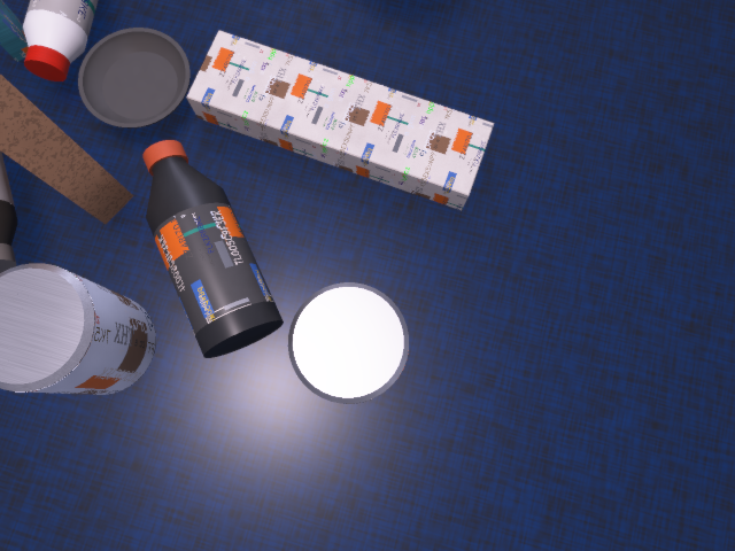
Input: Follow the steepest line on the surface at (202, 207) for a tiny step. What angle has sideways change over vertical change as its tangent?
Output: About 63 degrees.
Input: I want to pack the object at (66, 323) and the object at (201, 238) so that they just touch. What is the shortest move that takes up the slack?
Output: About 3.1 cm.
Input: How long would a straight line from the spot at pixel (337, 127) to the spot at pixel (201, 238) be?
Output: About 13.2 cm.
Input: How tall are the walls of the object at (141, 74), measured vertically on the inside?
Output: About 1.3 cm.
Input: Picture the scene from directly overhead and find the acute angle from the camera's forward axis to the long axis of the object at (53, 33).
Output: About 5 degrees.
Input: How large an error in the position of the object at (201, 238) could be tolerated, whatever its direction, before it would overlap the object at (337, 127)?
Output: About 3.5 cm.
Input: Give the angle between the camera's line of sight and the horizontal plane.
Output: About 77 degrees.
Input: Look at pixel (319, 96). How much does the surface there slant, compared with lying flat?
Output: About 0 degrees.
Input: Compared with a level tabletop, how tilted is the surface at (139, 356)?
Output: About 90 degrees.
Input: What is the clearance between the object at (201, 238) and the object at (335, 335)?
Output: About 0.6 cm.
